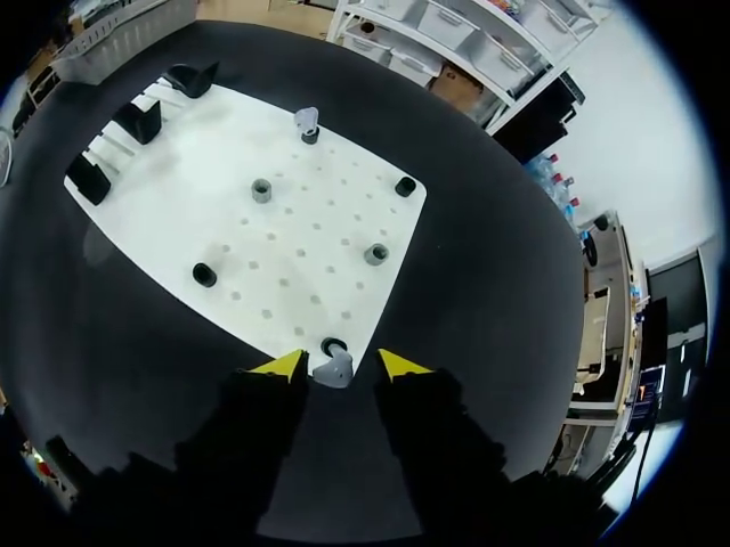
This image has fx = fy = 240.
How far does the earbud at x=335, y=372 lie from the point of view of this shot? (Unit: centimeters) 10.1 cm
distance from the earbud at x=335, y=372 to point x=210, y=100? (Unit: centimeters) 22.6 cm
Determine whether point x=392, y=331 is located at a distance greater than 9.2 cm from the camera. yes
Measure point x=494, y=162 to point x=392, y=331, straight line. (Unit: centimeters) 24.9 cm
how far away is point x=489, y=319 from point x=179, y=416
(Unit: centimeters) 24.2 cm
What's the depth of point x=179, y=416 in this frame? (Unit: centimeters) 9.7 cm
